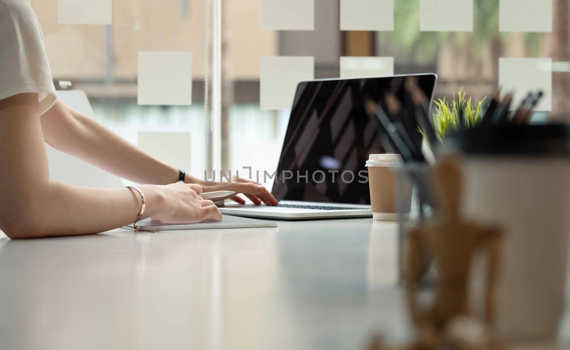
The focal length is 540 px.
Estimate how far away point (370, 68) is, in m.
2.193
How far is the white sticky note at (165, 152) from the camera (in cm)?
221.7
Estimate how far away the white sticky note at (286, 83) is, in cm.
219.9
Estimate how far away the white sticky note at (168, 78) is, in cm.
221.7
